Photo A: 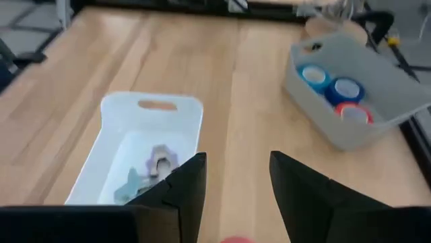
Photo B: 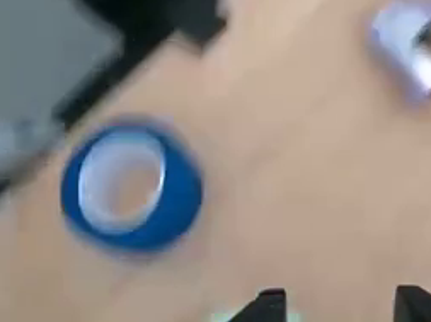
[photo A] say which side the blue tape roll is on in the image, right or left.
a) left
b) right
b) right
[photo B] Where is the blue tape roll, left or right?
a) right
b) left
b) left
